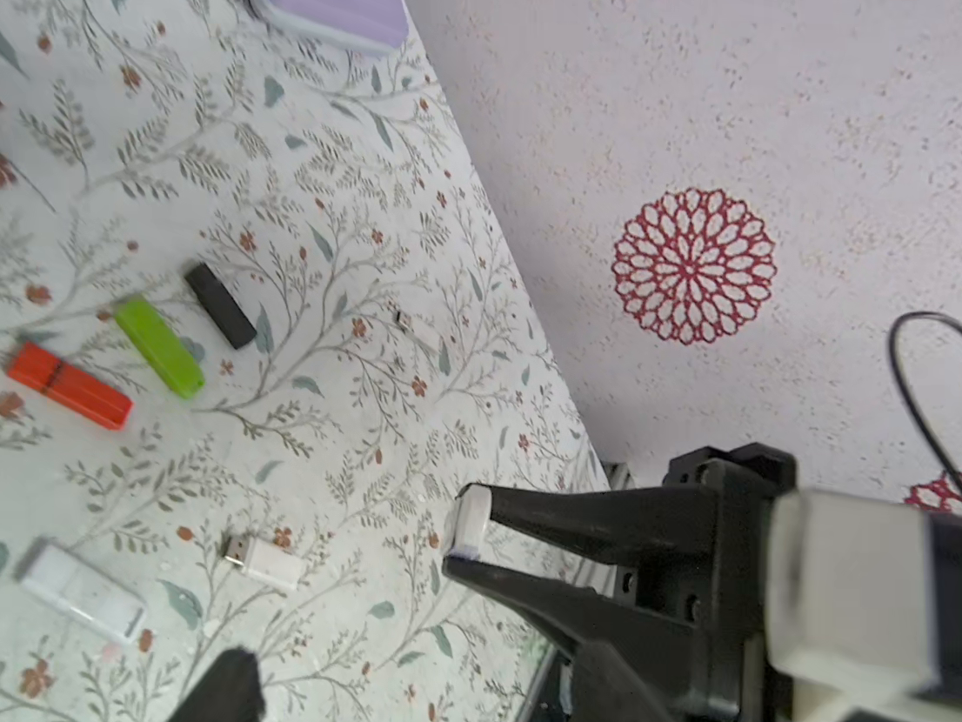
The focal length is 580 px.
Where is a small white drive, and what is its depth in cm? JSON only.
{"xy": [62, 580], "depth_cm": 25.8}
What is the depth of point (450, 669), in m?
0.43
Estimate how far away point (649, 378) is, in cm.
75.5
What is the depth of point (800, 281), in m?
0.63
